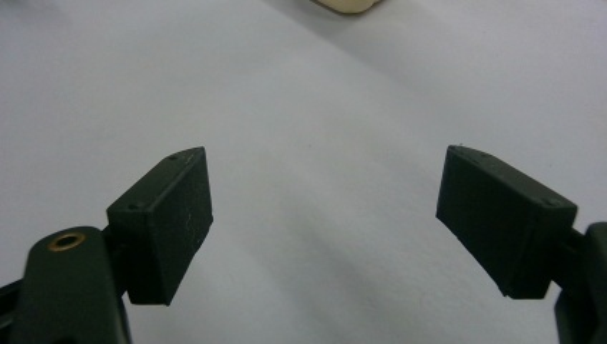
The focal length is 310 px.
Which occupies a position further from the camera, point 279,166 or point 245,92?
point 245,92

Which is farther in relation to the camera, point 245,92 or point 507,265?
point 245,92

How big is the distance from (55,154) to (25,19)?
0.15 metres

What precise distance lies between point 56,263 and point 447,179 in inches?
4.12

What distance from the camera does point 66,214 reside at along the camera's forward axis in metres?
0.17

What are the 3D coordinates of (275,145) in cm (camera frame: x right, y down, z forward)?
(-1.7, -1.6, 19.0)

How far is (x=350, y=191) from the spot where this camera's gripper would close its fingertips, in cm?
6.5

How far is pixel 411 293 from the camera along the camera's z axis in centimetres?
14.6

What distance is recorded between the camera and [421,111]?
207mm

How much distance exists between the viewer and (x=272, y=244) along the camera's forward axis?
15.8cm

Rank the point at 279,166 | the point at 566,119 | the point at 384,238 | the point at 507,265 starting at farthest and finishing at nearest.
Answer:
the point at 566,119, the point at 279,166, the point at 384,238, the point at 507,265

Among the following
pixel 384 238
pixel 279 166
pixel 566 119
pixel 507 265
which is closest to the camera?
pixel 507 265

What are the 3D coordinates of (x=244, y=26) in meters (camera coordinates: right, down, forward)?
(-0.048, -0.118, 0.251)

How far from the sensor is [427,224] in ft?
0.54

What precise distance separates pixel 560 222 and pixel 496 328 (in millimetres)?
93

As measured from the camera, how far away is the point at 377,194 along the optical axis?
174mm

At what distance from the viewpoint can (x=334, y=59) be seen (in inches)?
9.18

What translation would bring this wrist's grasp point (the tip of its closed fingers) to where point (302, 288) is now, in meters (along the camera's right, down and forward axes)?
(-0.009, 0.049, 0.034)

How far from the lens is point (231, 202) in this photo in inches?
6.69

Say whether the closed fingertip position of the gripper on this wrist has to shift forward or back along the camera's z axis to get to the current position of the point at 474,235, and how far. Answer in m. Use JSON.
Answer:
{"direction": "back", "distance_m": 0.023}

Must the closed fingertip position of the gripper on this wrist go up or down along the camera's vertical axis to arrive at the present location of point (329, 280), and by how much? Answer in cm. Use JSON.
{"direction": "down", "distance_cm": 4.5}

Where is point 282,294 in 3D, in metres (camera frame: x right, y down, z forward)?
(-0.009, 0.057, 0.145)

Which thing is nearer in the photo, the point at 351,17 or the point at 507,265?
the point at 507,265

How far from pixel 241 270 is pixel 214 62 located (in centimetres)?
15.4

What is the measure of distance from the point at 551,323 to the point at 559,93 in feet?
0.52

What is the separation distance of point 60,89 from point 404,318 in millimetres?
255

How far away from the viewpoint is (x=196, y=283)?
14.8 cm
